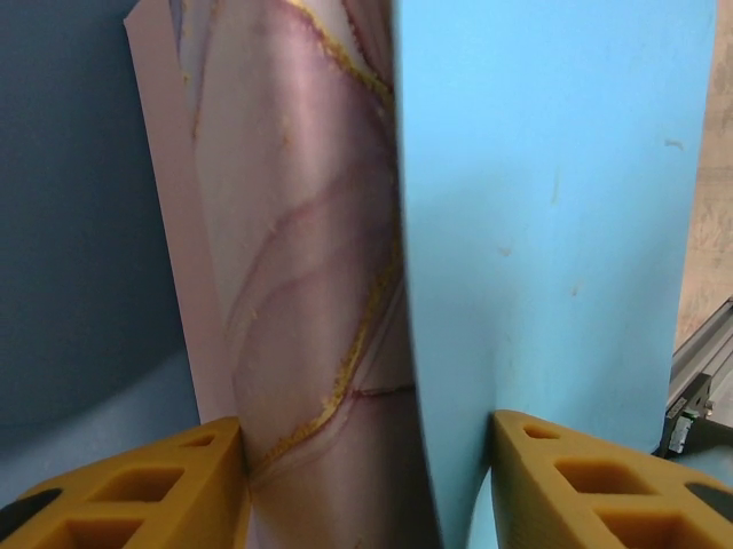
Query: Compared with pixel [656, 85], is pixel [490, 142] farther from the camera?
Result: No.
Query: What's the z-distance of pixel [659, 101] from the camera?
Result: 123 millimeters.
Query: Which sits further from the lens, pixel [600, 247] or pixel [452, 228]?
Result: Pixel [600, 247].
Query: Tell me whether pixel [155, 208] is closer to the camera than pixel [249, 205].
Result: No.
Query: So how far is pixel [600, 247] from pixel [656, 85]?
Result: 49 millimeters.
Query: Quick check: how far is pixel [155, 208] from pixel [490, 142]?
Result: 79 millimeters.
